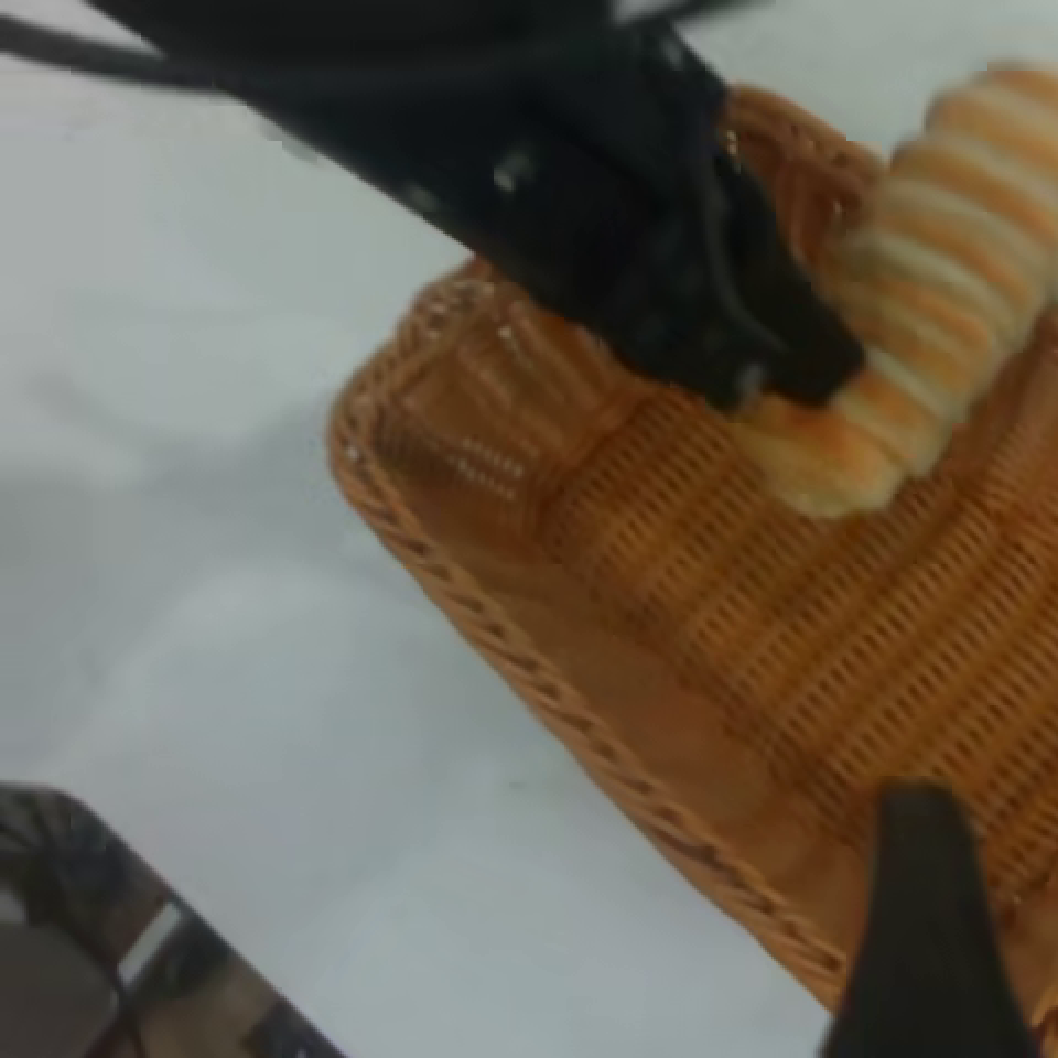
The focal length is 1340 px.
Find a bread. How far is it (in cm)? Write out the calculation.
Position in the image: (926, 278)
Edge pixels: (847, 233), (1020, 350)
Apparent span = √((1020 − 847)² + (350 − 233)²) = 209 px
Physical span ≈ 6.0 cm
Depth = focal length × physical span / apparent span = 1340 × 6.0 / 209 = 38.5 cm
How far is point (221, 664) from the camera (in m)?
0.511
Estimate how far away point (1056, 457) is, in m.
0.441
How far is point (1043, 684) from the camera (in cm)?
44.7
